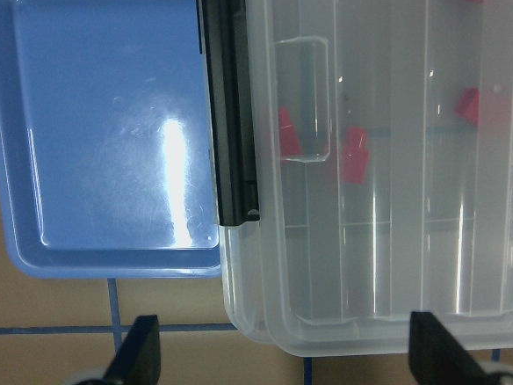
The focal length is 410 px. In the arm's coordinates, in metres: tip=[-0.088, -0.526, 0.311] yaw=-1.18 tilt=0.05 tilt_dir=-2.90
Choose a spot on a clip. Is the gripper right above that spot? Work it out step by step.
Clip: pixel (230, 95)
Going straight down, the gripper lands at: (270, 225)
Gap right in the image ≈ -0.025 m
Gap up in the image ≈ 0.091 m
Image right, in the arm's axes = (cos(yaw), sin(yaw)) = (cos(-1.18), sin(-1.18)) = (0.381, -0.925)
Image up, in the arm's axes = (-sin(yaw), cos(yaw)) = (0.925, 0.381)
Move = gap right × image right + gap up × image up = -0.025 × (0.381, -0.925) + 0.091 × (0.925, 0.381) = (0.075, 0.058) m
Goal = tip + move = (-0.088, -0.526) + (0.075, 0.058) = (-0.013, -0.468) m
Length of the move = √(0.075² + 0.058²) = 0.095 m
Lined up (within 0.02 m)? 0.095 ≥ 0.02, so no
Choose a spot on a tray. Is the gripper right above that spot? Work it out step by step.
Tray: pixel (98, 139)
Going straight down, the gripper lands at: (270, 225)
Gap right in the image ≈ -0.184 m
Gap up in the image ≈ 0.052 m
Image right, in the arm's axes = (cos(yaw), sin(yaw)) = (cos(-1.18), sin(-1.18)) = (0.381, -0.925)
Image up, in the arm's axes = (-sin(yaw), cos(yaw)) = (0.925, 0.381)
Move = gap right × image right + gap up × image up = -0.184 × (0.381, -0.925) + 0.052 × (0.925, 0.381) = (-0.022, 0.190) m
Goal = tip + move = (-0.088, -0.526) + (-0.022, 0.190) = (-0.110, -0.336) m
Length of the move = √((-0.022)² + 0.190²) = 0.191 m
Lined up (within 0.02 m)? 0.191 ≥ 0.02, so no
